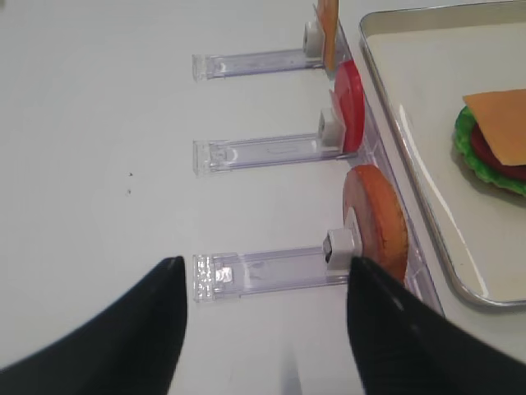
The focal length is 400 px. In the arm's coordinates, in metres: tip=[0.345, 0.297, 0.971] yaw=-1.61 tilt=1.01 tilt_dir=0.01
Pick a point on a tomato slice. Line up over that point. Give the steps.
Tomato slice: pixel (349, 108)
Going straight down, the gripper lands at: (287, 388)
Gap right in the image ≈ 0.065 m
Gap up in the image ≈ 0.208 m
Image right, in the arm's axes = (cos(yaw), sin(yaw)) = (cos(-1.61), sin(-1.61)) = (-0.039, -0.999)
Image up, in the arm's axes = (-sin(yaw), cos(yaw)) = (0.999, -0.039)
Move = gap right × image right + gap up × image up = 0.065 × (-0.039, -0.999) + 0.208 × (0.999, -0.039) = (0.205, -0.073) m
Goal = tip + move = (0.345, 0.297) + (0.205, -0.073) = (0.550, 0.224) m
Distance to move = √(0.205² + (-0.073)²) = 0.218 m
Lined up already (within 0.02 m)? 0.218 ≥ 0.02, so no
